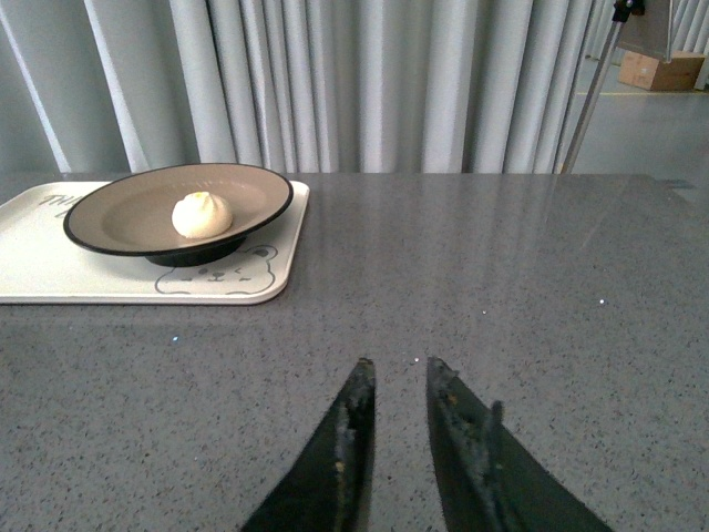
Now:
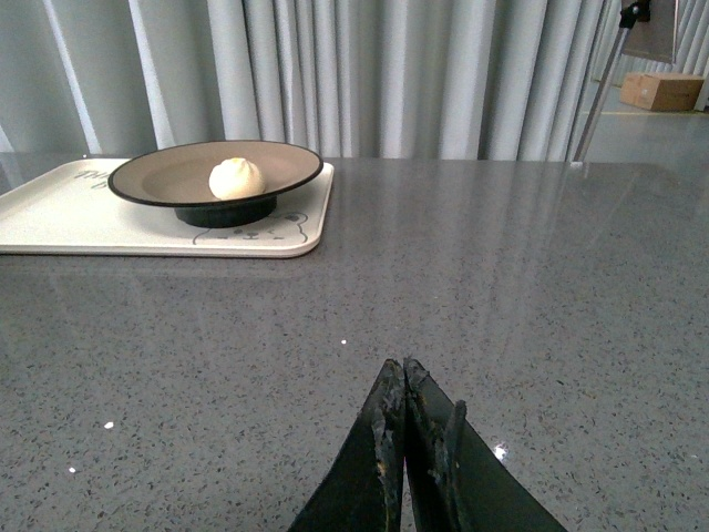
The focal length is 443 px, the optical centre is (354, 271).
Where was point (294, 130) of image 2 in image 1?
[269, 144]
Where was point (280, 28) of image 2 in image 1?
[250, 40]
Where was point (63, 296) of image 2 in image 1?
[12, 359]
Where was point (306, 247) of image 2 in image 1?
[271, 292]
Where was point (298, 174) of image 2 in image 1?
[267, 206]
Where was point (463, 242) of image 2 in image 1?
[440, 278]
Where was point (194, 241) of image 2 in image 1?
[156, 284]
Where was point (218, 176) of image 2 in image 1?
[181, 213]
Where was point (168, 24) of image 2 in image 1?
[132, 38]
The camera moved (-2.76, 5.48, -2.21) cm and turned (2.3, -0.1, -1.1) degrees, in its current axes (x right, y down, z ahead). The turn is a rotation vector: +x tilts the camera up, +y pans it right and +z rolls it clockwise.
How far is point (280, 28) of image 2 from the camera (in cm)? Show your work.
Same point in image 1: (250, 40)
Lens distortion: small
With the camera's turn undone = (250, 40) rotated by (-2.3, 0.1, 1.1) degrees = (257, 60)
Parallax in y = 60 − 28 = 32 px
Pixels from centre = 60 − 271 = -211 px
Depth = (focal length × move down − pixels from centre × move ahead) ÷ parallax = (443 × 5.48 − (-211) × (-2.21)) ÷ 32 = (2427.64 − 466.31) ÷ 32 = 1961.33 ÷ 32 = 61.3 cm
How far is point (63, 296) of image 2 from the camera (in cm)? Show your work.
Same point in image 1: (12, 359)
Lens distortion: small
With the camera's turn undone = (12, 359) rotated by (-2.3, 0.1, 1.1) degrees = (9, 371)
Parallax in y = 371 − 296 = 75 px
Pixels from centre = 371 − 271 = 100 px
Depth = (focal length × move down − pixels from centre × move ahead) ÷ parallax = (443 × 5.48 − 100 × (-2.21)) ÷ 75 = (2427.64 − (-221)) ÷ 75 = 2648.64 ÷ 75 = 35.3 cm
